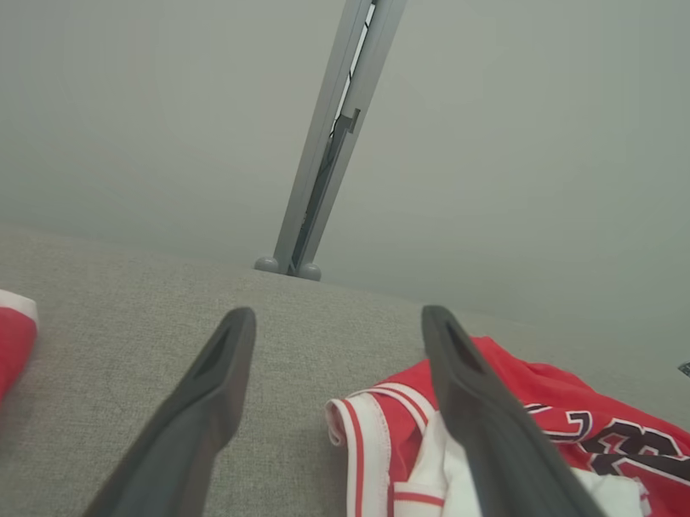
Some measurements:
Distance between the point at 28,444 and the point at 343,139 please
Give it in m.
About 0.537 m

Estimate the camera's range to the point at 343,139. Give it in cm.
About 62.5 cm

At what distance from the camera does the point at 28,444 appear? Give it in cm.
About 17.3 cm

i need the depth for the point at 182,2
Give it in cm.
About 50.4 cm

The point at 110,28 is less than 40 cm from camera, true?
No

